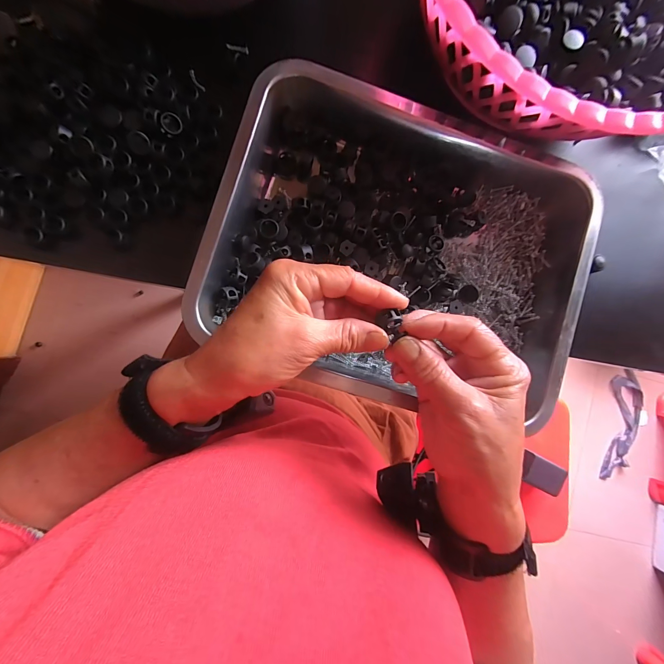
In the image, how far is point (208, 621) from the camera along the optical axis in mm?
125

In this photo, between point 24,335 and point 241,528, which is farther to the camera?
point 24,335

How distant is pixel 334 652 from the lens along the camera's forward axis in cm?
14.2

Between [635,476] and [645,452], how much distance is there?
0.101 metres

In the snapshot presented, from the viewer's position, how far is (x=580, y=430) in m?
1.179

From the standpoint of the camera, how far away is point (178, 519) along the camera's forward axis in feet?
0.496

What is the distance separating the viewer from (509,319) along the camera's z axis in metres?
0.295

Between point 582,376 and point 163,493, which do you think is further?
point 582,376

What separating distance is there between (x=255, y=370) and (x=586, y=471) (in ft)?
4.938

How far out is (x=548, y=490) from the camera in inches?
21.89

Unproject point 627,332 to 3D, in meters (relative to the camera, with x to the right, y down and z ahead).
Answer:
(0.309, 0.001, 0.327)

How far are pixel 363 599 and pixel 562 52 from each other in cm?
40.8

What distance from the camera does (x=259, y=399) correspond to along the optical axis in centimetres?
24.6

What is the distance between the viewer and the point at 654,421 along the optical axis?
122.2cm

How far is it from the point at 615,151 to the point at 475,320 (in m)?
0.346

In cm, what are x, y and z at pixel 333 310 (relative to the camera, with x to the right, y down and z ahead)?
(0.1, -1.6, 22.1)

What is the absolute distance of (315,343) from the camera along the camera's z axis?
0.593 feet

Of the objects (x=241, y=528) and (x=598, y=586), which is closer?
(x=241, y=528)

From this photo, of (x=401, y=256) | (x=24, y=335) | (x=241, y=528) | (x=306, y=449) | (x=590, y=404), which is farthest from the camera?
(x=590, y=404)

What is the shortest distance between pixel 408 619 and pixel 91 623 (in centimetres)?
14.8

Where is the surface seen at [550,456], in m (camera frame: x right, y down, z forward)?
(0.426, 0.242, 0.608)

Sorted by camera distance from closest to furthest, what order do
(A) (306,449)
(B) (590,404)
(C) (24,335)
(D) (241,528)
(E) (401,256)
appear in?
(D) (241,528), (A) (306,449), (E) (401,256), (C) (24,335), (B) (590,404)

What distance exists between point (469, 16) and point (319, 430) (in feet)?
1.086
